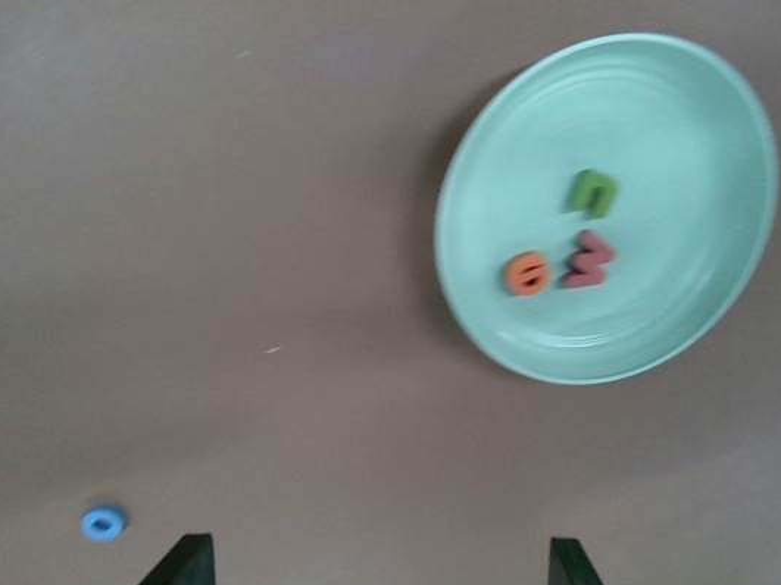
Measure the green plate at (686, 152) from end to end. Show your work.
True span ≈ 19.8 cm
Endpoints: (472, 341), (739, 75)
Apparent span = √((739 - 472)² + (341 - 75)²) = 377 px
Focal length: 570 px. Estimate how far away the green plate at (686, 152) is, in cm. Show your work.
Depth = focal length · true span / apparent span = 570 · 19.8 / 377 = 29.9 cm
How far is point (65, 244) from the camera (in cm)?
30.8
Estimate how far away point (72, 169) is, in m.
0.293
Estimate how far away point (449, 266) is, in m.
0.323
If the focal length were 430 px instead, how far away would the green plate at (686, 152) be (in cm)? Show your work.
Depth = focal length · true span / apparent span = 430 · 19.8 / 377 = 22.6 cm
